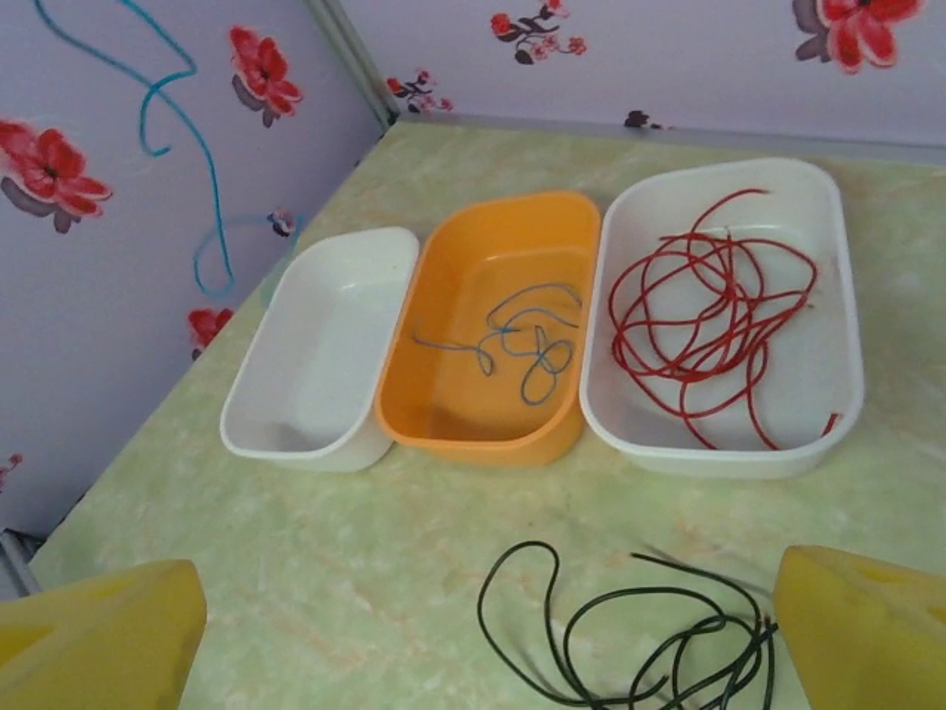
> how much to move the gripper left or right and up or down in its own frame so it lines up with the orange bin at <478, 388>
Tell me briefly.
Shift 0.1 centimeters to the left and 16.2 centimeters down.
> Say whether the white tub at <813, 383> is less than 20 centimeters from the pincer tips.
no
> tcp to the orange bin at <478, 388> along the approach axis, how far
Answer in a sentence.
The axial distance from the jaws to the orange bin at <478, 388> is 37.3 centimeters.
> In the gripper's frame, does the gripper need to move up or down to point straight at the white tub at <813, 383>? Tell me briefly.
Move down.
